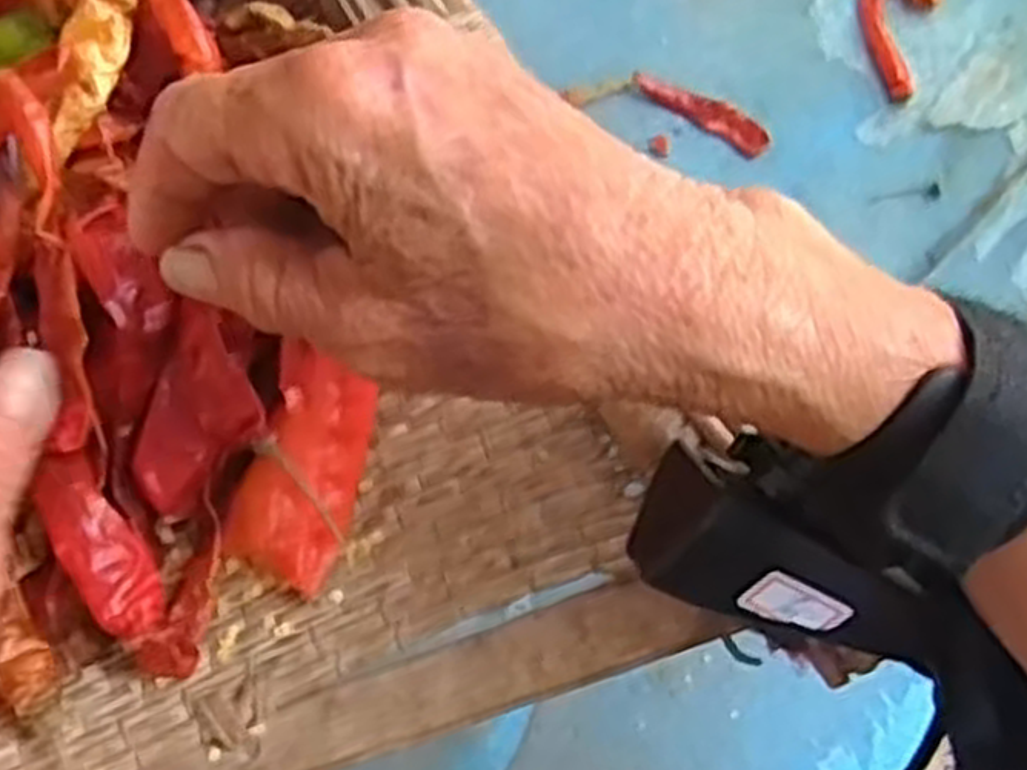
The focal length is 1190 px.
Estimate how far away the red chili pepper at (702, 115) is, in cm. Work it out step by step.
Opposite edges: (636, 73), (768, 149)
Actual span: about 10.5 cm
Span in the image = sqrt((768 - 636)^2 + (149 - 73)^2) = 152 px
Distance = focal length * actual span / span in the image = 1190 * 10.5 / 152 = 82.2 cm
